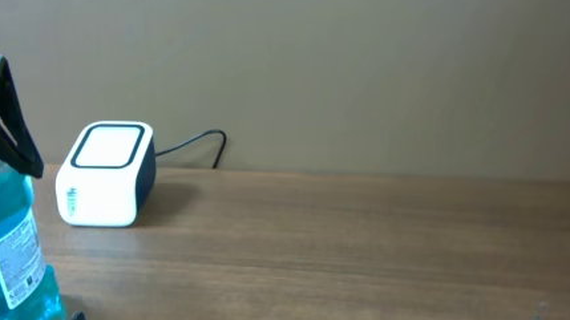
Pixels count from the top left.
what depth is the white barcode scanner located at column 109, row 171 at Around 47.7 cm
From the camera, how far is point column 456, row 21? Around 55.1 cm
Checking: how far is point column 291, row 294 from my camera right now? Around 38.2 cm
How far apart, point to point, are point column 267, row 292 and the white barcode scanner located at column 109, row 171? Around 22.7 cm
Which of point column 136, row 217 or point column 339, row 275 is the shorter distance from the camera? Point column 339, row 275
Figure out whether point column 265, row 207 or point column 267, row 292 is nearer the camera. Point column 267, row 292
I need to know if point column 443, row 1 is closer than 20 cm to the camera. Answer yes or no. No
